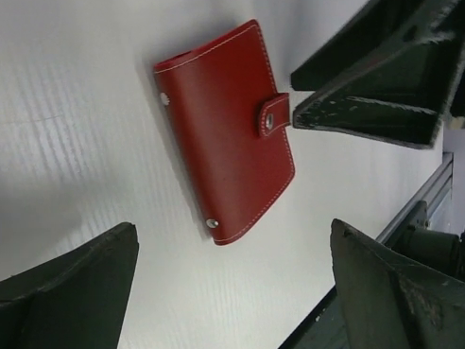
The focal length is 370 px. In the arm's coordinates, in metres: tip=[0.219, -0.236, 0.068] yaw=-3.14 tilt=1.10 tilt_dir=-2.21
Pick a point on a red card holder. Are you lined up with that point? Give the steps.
Red card holder: at (228, 111)
Where the gripper would land if lowered straight down: (150, 216)
Gap right in the image ≈ 0.038 m
Gap up in the image ≈ 0.054 m
Image right, in the arm's axes = (cos(yaw), sin(yaw)) = (cos(-3.14), sin(-3.14)) = (-1.000, -0.002)
Image up, in the arm's axes = (-sin(yaw), cos(yaw)) = (0.002, -1.000)
Move = gap right * image right + gap up * image up = 0.038 * (-1.000, -0.002) + 0.054 * (0.002, -1.000) = (-0.038, -0.054) m
New position = tip + move = (0.219, -0.236) + (-0.038, -0.054) = (0.181, -0.290) m
Distance to move = sqrt((-0.038)^2 + (-0.054)^2) = 0.066 m
Lined up (within 0.02 m)? 0.066 >= 0.02, so no
